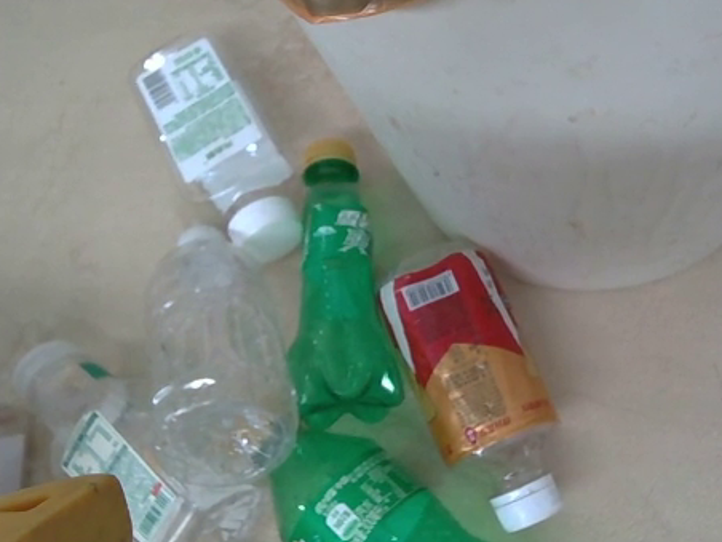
[request] To find the white cap seen at [529, 504] in a copy of this photo rotated 180 degrees, should you look on the left or right?
[A] right [B] left
[reply] B
[request] If you're looking at the yellowish cap seen at [323, 149] in the image and want to look at the white cap seen at [529, 504] next, which way do you shift your gaze, right or left?
[A] left [B] right
[reply] B
